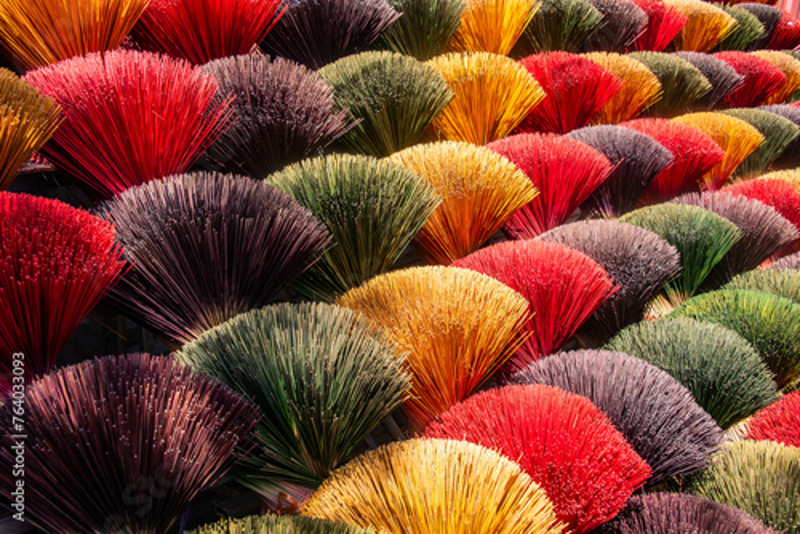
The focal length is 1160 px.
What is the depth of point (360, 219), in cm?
255.0
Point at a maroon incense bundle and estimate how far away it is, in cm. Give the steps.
Location: (636, 406)
Edge pixels: (552, 355), (712, 454)
Apparent size = sqrt((712 - 552)^2 + (454 - 355)^2) = 188 px
Physical size ≈ 39.3 cm
Distance from the camera = focal length * physical size / apparent size = 1160 * 39.3 / 188 = 242.5 cm
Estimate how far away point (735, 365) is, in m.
2.62
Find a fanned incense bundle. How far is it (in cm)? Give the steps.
Location: (303, 387)
Edge pixels: (228, 322), (362, 438)
Apparent size = sqrt((362 - 228)^2 + (438 - 322)^2) = 177 px
Physical size ≈ 33.6 cm
Distance from the camera = focal length * physical size / apparent size = 1160 * 33.6 / 177 = 220.2 cm
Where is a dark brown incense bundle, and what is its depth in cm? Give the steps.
Location: (208, 250)
Edge pixels: (111, 294), (324, 227)
Apparent size = sqrt((324 - 111)^2 + (294 - 227)^2) = 223 px
Physical size ≈ 45.6 cm
Distance from the camera = focal length * physical size / apparent size = 1160 * 45.6 / 223 = 237.2 cm
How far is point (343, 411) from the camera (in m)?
2.18
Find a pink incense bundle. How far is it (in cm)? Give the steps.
Location: (130, 117)
Edge pixels: (64, 120), (229, 114)
Apparent size = sqrt((229 - 64)^2 + (120 - 114)^2) = 165 px
Physical size ≈ 35.0 cm
Distance from the camera = focal length * physical size / apparent size = 1160 * 35.0 / 165 = 246.1 cm
